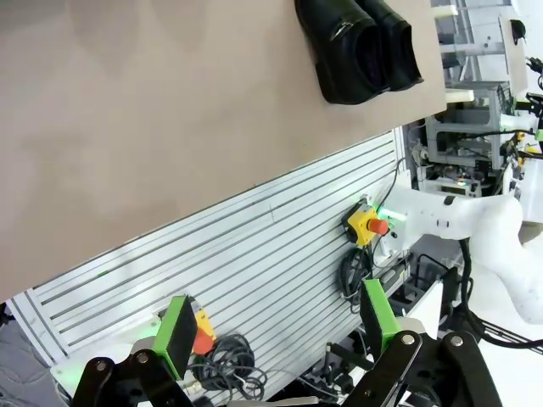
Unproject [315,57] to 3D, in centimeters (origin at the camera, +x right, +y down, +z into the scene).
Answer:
(6.6, -24.4, 45.5)

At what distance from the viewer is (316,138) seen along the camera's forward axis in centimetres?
48.7

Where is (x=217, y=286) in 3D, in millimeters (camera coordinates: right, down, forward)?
(-111, 153, 586)

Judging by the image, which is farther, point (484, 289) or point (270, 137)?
point (484, 289)

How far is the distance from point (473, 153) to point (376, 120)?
7.740 feet

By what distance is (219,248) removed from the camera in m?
0.574

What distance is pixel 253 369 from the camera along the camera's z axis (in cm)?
62.3

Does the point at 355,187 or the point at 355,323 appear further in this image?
the point at 355,323

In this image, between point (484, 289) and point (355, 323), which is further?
point (484, 289)

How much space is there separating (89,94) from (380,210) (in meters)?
0.756

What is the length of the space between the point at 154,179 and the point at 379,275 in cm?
76.9

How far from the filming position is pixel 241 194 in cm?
58.2

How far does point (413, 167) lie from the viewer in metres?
2.384

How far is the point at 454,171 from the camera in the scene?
2.508 m

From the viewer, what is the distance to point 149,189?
13.42 inches

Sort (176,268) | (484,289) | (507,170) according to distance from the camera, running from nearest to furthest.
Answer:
(176,268) < (507,170) < (484,289)

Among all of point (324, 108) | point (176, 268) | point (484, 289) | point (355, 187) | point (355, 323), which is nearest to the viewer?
point (324, 108)

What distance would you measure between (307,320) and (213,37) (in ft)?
2.240

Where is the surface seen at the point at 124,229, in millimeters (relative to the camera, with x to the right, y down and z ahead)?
(-174, 25, 329)

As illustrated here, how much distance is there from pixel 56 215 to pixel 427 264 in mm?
3079

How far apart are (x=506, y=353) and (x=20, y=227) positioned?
11.208 ft

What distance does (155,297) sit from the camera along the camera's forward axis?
509 mm

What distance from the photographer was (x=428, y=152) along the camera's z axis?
2476 millimetres
